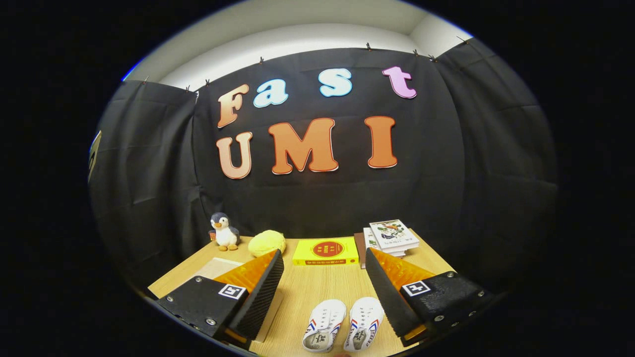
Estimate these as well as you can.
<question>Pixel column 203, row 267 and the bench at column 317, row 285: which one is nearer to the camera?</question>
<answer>Pixel column 203, row 267.</answer>
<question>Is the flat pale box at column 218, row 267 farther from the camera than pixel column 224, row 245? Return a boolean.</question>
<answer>False</answer>
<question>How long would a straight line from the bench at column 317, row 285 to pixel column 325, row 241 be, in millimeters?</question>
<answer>264mm.</answer>
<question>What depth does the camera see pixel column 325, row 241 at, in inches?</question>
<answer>26.9in.</answer>
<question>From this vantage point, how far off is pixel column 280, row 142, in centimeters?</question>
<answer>84.6cm.</answer>
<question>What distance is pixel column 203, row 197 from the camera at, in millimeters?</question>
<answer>945mm.</answer>
